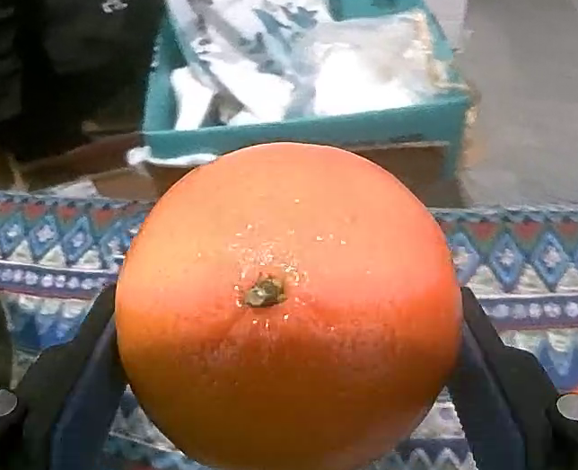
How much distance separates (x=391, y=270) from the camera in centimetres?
9.1

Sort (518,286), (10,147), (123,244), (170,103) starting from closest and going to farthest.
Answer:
1. (518,286)
2. (123,244)
3. (170,103)
4. (10,147)

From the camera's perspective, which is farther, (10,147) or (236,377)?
(10,147)

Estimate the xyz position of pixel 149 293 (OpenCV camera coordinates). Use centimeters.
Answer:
(-2.4, 1.0, 9.3)

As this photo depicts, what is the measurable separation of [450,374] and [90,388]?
6.4cm

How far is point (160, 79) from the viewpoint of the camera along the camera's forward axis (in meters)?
0.629

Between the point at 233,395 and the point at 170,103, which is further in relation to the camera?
the point at 170,103

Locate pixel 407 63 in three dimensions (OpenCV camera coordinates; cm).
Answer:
(12.9, -18.5, 57.4)

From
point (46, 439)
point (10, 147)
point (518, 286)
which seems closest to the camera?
point (46, 439)

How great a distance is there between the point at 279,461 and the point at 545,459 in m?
0.044

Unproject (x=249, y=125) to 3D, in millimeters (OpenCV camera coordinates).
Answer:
(-41, -110, 553)

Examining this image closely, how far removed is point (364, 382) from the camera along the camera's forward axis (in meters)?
0.087

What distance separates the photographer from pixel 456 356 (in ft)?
0.324

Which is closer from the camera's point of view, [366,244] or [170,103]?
[366,244]

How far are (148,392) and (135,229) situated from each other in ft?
1.199

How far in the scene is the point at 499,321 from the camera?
14.85 inches

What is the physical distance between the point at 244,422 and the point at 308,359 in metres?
0.016

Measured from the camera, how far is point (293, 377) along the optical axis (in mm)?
86

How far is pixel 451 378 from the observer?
0.103 meters

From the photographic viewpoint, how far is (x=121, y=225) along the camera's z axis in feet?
1.474

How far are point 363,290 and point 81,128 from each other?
95.9cm

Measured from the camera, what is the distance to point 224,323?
87 millimetres

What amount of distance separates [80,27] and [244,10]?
0.238 metres
